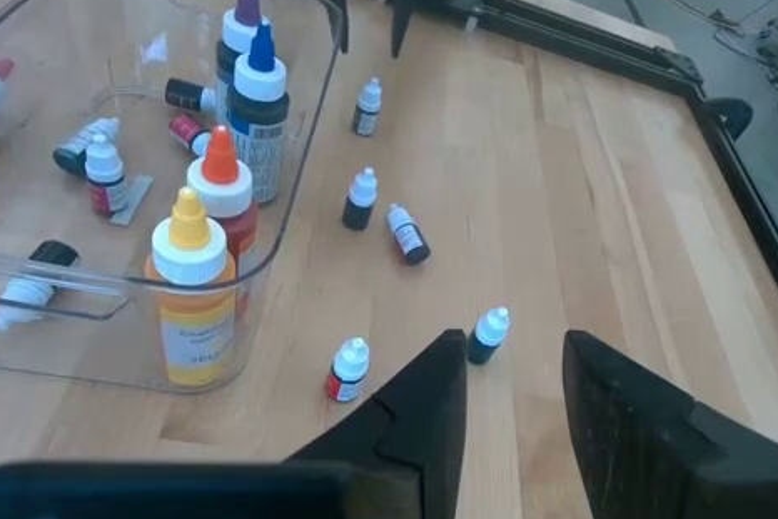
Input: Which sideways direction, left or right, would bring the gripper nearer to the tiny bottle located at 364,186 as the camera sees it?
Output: left
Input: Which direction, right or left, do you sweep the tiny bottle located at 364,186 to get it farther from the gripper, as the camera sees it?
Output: left
